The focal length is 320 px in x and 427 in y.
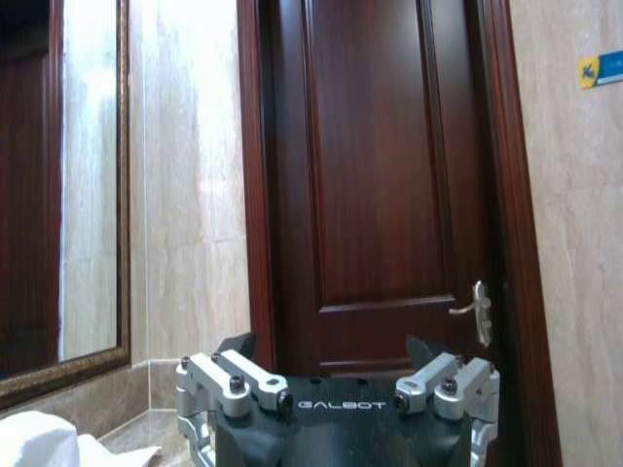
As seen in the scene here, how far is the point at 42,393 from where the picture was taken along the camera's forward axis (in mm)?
711

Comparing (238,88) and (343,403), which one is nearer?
(343,403)

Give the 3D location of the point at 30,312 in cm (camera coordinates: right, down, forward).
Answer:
(-112.2, 23.2, 125.6)

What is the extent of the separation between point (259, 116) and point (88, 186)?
68.1cm

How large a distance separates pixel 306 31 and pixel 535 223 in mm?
864

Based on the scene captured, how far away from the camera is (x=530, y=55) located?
880 mm

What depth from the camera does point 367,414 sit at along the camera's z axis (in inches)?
4.62

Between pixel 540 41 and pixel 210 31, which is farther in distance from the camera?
pixel 210 31

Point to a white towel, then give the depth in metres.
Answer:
(44, 443), 0.534 metres

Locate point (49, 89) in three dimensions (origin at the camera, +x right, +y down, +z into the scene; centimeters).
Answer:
(-100.4, -41.4, 120.5)

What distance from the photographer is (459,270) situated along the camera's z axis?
0.961 m

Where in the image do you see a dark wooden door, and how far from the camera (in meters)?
[380, 175], 1.032 meters

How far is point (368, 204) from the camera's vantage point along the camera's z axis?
3.390 ft

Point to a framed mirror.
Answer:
(63, 186)

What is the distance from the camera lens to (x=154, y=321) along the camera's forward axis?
3.446 ft

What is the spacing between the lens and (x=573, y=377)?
0.797 metres

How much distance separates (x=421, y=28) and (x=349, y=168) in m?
0.419

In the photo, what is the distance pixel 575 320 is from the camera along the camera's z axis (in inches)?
31.68

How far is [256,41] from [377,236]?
0.621m

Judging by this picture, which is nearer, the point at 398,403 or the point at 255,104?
the point at 398,403

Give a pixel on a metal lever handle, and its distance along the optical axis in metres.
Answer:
(479, 305), 0.928 metres
